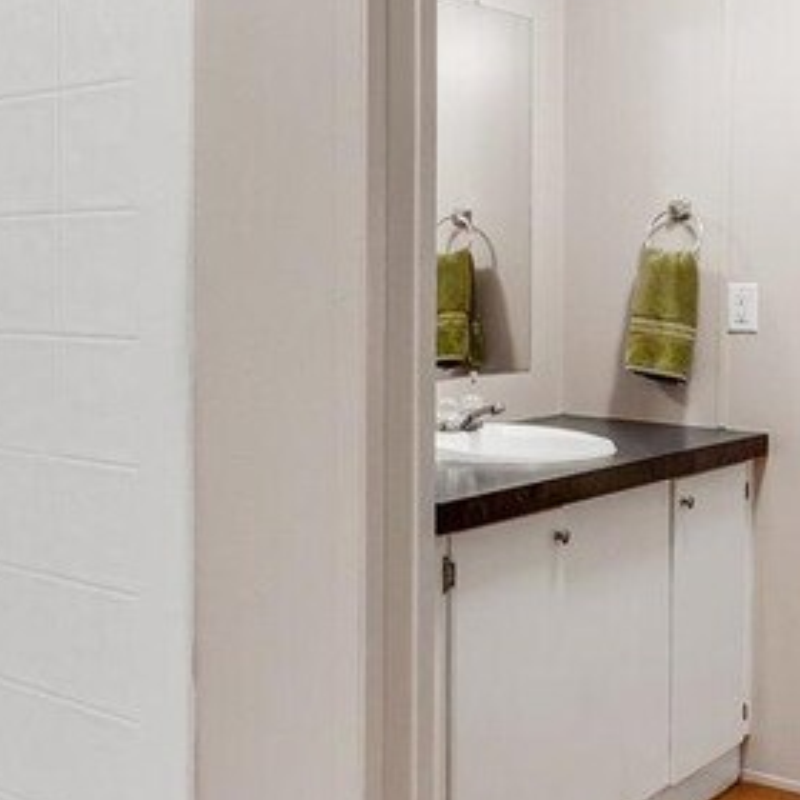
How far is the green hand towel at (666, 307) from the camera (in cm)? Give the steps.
Opposite edges: (671, 246), (655, 383)
Physical span ~ 32.9 cm
Apparent span = sqrt((671 - 655)**2 + (383 - 246)**2) = 138 px
Focal length ~ 1380 px
Distance from the camera = focal length * physical span / apparent span = 1380 * 32.9 / 138 = 329.0 cm
